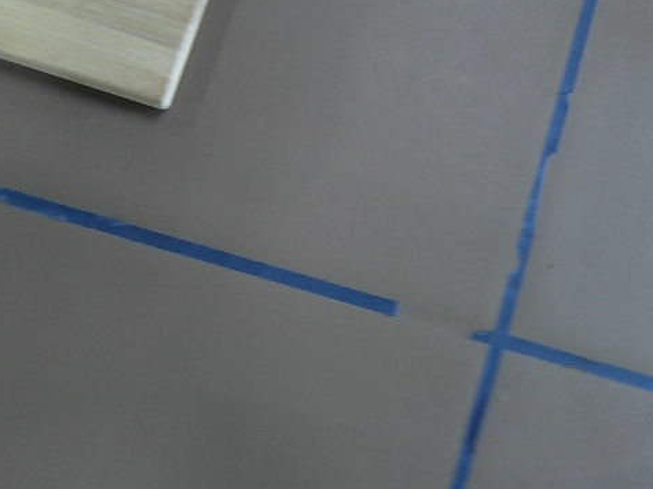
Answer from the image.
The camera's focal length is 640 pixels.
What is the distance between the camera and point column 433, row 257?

42 cm.

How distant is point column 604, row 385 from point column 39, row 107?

41 cm.

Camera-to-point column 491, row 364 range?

42 cm.

